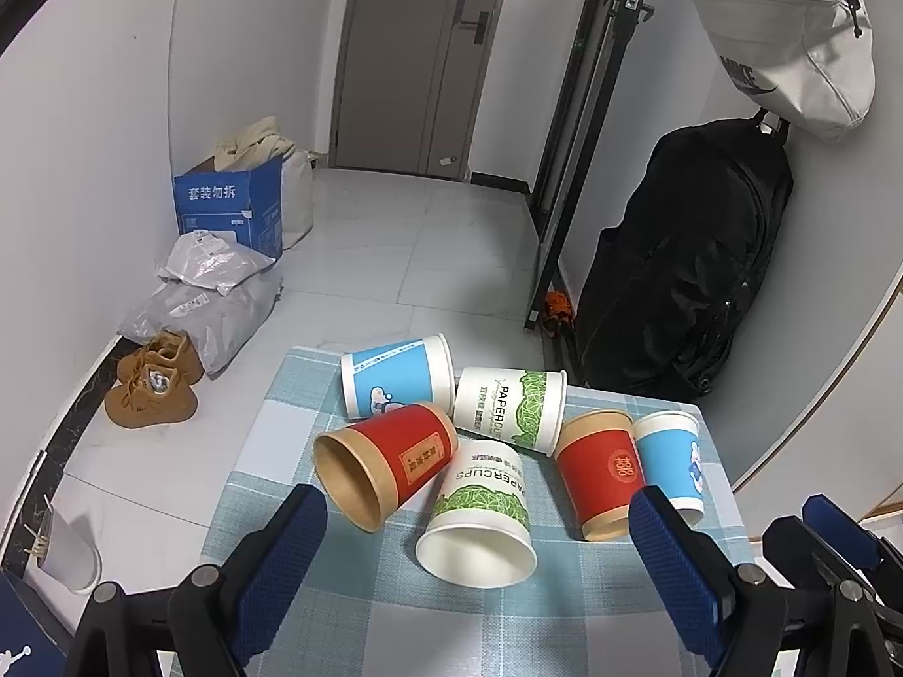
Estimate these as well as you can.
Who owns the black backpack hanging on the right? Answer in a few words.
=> Can't tell from the photo.
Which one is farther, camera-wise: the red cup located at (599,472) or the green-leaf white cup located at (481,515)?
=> The red cup is further.
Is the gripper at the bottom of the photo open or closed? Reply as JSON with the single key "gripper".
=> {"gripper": "open"}
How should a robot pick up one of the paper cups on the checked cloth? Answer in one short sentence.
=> Grip it gently around the sides so the thin paper doesn't get crushed.
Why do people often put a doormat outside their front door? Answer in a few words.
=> To wipe dirt off shoes.
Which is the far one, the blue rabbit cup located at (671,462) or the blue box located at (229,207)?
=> The blue box is more distant.
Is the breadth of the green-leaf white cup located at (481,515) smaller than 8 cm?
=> Yes.
